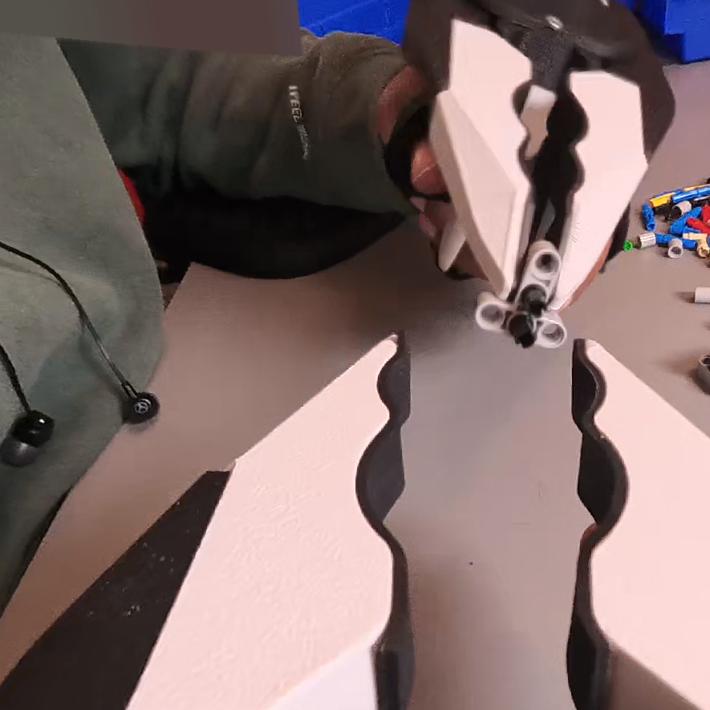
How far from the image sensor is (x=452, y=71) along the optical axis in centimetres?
18.8

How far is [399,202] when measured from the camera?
1.174ft

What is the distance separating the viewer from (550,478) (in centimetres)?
21.9

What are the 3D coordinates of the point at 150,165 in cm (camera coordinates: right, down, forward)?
(-11.4, -11.0, 43.4)

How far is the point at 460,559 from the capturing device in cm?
20.4

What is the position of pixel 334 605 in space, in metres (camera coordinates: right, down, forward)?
(-0.002, 0.029, 0.074)

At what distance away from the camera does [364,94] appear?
1.101 feet

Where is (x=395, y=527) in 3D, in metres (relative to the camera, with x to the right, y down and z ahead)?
(0.016, 0.061, 0.223)

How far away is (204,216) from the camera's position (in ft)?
1.424

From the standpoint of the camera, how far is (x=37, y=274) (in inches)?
11.07

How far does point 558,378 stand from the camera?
0.261 m

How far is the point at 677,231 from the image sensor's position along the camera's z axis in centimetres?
32.2
